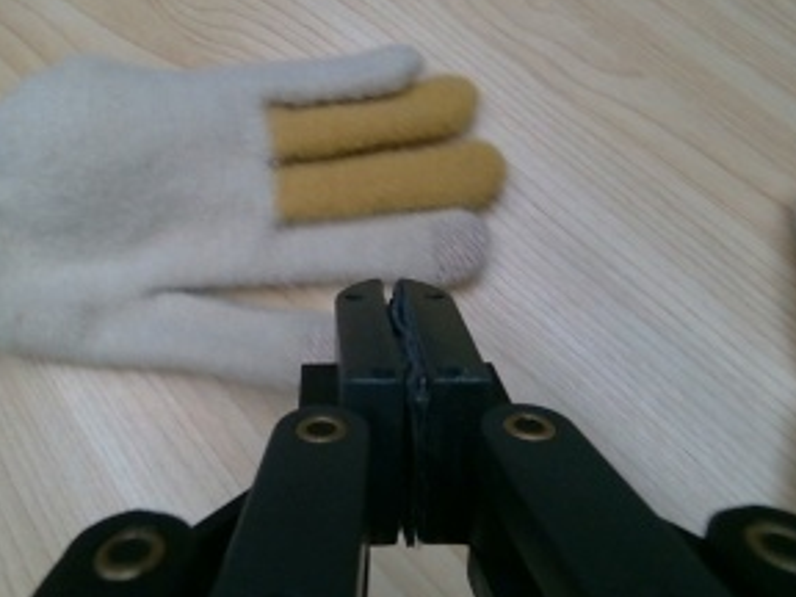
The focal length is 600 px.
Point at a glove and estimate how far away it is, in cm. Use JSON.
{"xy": [62, 214], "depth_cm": 17.1}
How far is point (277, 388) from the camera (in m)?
0.163
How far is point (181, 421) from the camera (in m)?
0.163
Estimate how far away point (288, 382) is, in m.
0.162
